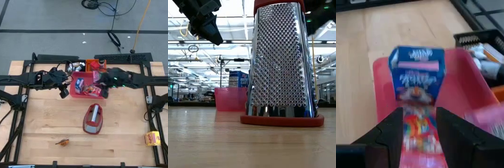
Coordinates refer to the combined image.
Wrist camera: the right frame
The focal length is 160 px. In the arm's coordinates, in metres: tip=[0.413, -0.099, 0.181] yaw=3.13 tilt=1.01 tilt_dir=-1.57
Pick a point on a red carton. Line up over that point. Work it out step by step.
Red carton: pixel (415, 124)
Where the gripper would land: (415, 147)
Gap right in the picture ≈ 0.003 m
Gap up in the picture ≈ 0.037 m
Picture right, in the arm's axes = (cos(yaw), sin(yaw)) = (cos(3.13), sin(3.13)) = (-1.000, 0.012)
Picture up, in the arm's axes = (-sin(yaw), cos(yaw)) = (-0.012, -1.000)
Move = gap right * picture right + gap up * picture up = 0.003 * (-1.000, 0.012) + 0.037 * (-0.012, -1.000) = (-0.003, -0.037) m
New position = tip + move = (0.413, -0.099) + (-0.003, -0.037) = (0.410, -0.136) m
Length of the move = sqrt((-0.003)^2 + (-0.037)^2) = 0.037 m
Lined up before moving (within 0.02 m)? 0.037 >= 0.02, so no
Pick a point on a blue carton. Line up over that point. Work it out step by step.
Blue carton: pixel (416, 71)
Where the gripper would land: (415, 147)
Gap right in the picture ≈ 0.005 m
Gap up in the picture ≈ 0.092 m
Picture right, in the arm's axes = (cos(yaw), sin(yaw)) = (cos(3.13), sin(3.13)) = (-1.000, 0.012)
Picture up, in the arm's axes = (-sin(yaw), cos(yaw)) = (-0.012, -1.000)
Move = gap right * picture right + gap up * picture up = 0.005 * (-1.000, 0.012) + 0.092 * (-0.012, -1.000) = (-0.006, -0.092) m
New position = tip + move = (0.413, -0.099) + (-0.006, -0.092) = (0.407, -0.191) m
Length of the move = sqrt((-0.006)^2 + (-0.092)^2) = 0.092 m
Lined up before moving (within 0.02 m)? 0.092 >= 0.02, so no
